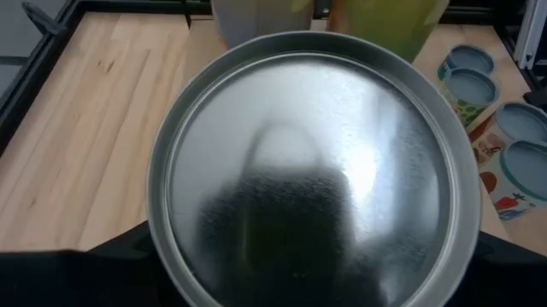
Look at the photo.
Input: Does the can at [514, 174] lie left or right of the jaws?
Output: right
Input: Report the distance the can at [514, 174] lies ahead of the fingertips along the gripper's heading. (Unit: mm) Just the number.
Output: 136
